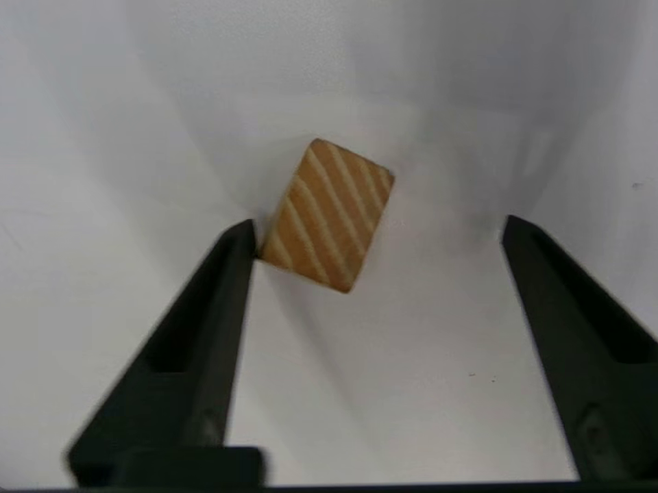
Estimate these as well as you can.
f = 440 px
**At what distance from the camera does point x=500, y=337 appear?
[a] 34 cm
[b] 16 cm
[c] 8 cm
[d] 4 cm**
b

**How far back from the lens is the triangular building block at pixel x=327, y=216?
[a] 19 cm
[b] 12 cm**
b

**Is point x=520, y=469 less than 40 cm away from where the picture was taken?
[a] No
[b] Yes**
b

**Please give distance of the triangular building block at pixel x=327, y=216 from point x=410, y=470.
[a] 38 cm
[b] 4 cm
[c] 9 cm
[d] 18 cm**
d

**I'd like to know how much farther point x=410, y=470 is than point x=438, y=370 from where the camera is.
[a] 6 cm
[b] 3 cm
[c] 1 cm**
a

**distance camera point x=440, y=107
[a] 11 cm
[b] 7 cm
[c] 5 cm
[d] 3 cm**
a

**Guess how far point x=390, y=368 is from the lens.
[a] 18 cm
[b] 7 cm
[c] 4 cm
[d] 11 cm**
a

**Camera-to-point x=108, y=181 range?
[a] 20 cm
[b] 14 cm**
b

